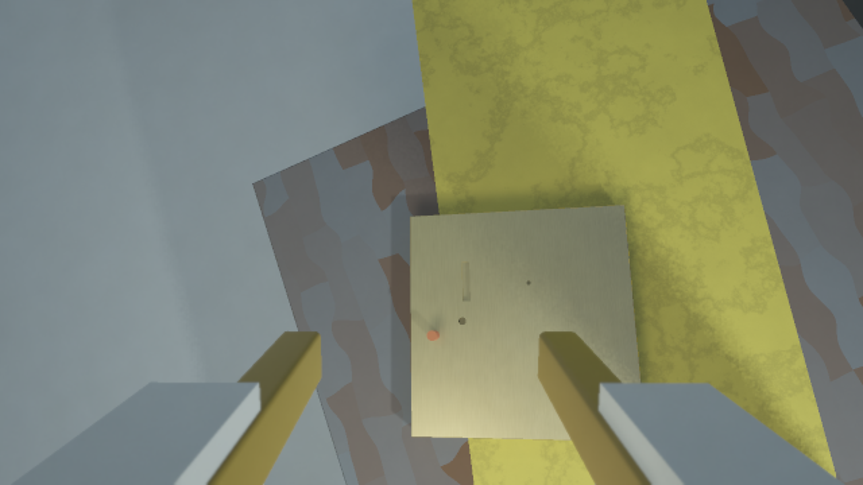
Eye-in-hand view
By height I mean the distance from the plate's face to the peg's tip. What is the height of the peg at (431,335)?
Approximately 0.7 inches

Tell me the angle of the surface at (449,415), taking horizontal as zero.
Approximately 0 deg

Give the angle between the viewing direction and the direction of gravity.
Approximately 14 deg

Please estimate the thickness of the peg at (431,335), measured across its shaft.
Approximately 0.4 inches

